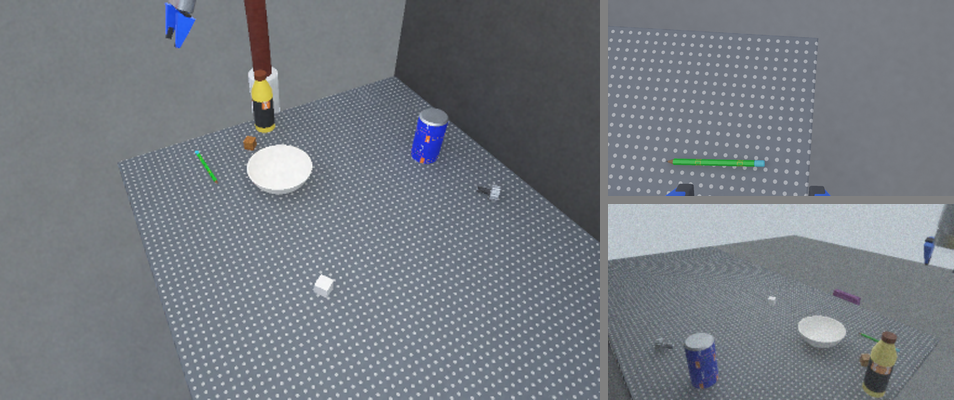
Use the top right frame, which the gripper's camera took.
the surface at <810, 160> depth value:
1158mm
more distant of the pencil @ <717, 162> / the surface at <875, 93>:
the surface at <875, 93>
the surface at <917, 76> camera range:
1200mm
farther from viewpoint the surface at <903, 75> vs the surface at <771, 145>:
the surface at <903, 75>
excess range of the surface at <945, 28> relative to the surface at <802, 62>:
791mm
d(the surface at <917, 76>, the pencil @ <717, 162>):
1016mm
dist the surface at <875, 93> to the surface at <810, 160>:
362mm
